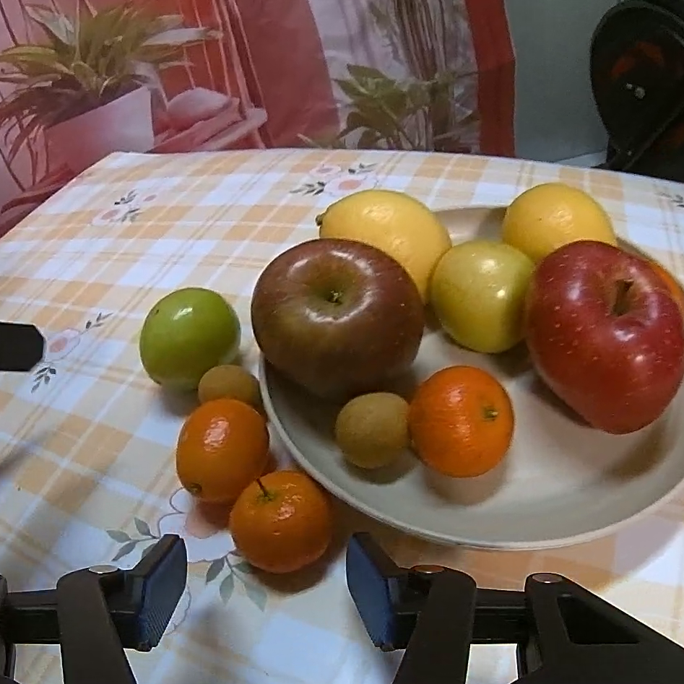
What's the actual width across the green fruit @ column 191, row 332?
Approx. 0.048 m
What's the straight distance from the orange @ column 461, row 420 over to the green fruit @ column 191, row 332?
Approx. 0.121 m
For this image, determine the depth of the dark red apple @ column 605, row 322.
Approx. 0.144 m
